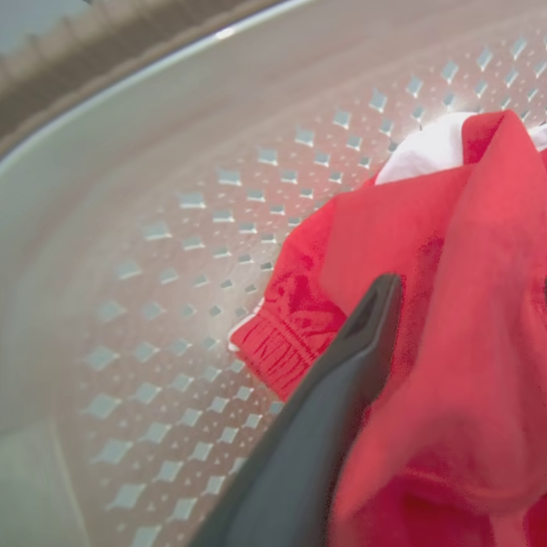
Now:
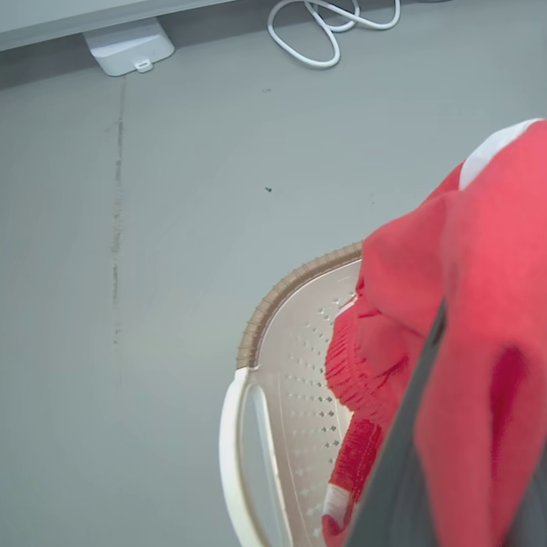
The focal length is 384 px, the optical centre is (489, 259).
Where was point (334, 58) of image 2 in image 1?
out of view
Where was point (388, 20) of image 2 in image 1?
out of view
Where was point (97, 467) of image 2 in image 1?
out of view
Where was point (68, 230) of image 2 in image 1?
out of view
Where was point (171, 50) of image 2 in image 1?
out of view
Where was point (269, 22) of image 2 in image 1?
out of view
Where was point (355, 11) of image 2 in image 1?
out of view
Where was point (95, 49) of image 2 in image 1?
out of view
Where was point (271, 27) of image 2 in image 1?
out of view
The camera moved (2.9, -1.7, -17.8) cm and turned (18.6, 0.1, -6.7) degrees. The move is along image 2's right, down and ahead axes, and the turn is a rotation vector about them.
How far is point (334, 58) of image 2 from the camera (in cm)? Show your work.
Match in image 1: out of view, so can't triangulate
Estimated depth: about 53.2 cm
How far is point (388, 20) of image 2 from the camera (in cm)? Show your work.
Match in image 1: out of view, so can't triangulate
Estimated depth: about 57.8 cm
